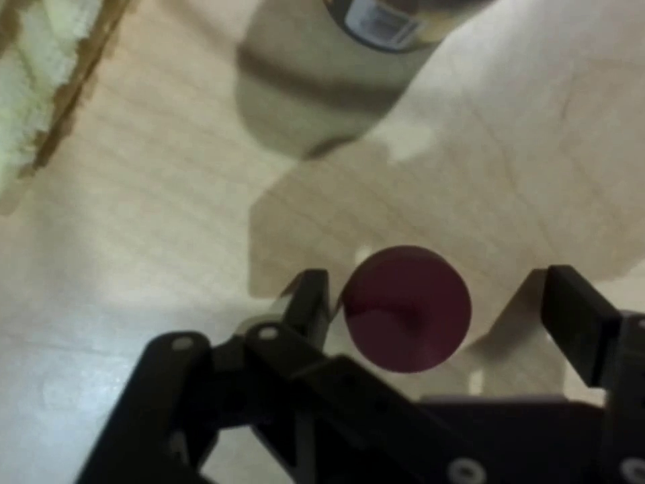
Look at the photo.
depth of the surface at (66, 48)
12.6 centimeters
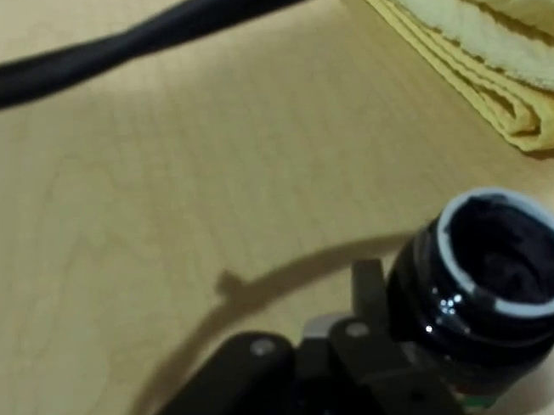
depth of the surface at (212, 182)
25.8 centimeters
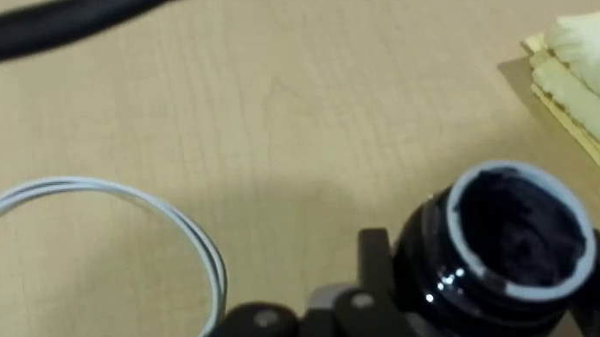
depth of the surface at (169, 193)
34.7 centimeters
